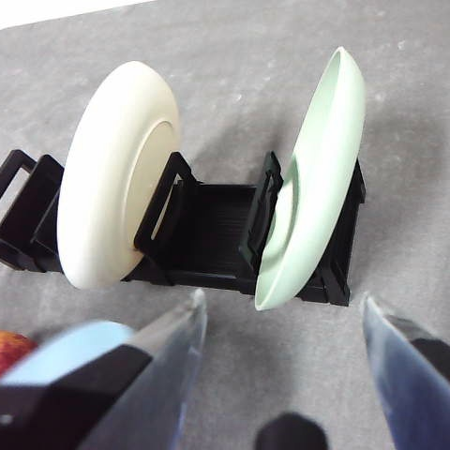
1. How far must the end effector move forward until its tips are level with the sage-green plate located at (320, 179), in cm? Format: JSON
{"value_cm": 10.4}
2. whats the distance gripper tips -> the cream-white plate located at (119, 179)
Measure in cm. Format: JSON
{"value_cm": 20.9}
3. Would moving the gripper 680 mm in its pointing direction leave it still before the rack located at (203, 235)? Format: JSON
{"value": false}
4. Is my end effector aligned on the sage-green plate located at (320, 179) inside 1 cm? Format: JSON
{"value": false}
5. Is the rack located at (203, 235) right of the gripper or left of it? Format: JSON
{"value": "left"}
